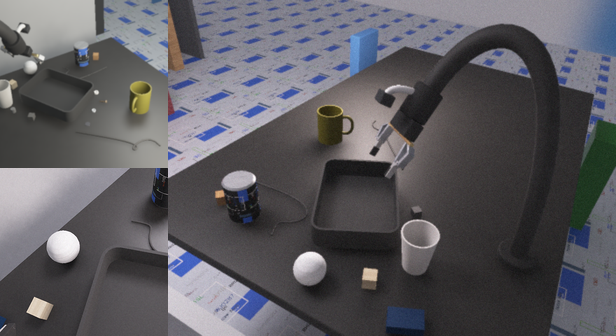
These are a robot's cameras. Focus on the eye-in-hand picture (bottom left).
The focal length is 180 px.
Query: Which ways, and how much each, should the gripper shift so its fingertips land on the ball? Answer in inches. Tell me briefly.
Result: 2.3in left, 1.4in up and 8.4in forward in the gripper frame.
Query: Robot, how far are your fingertips from the block at <40, 308>? Answer in inches. Tell me briefly.
Result: roughly 8.8in
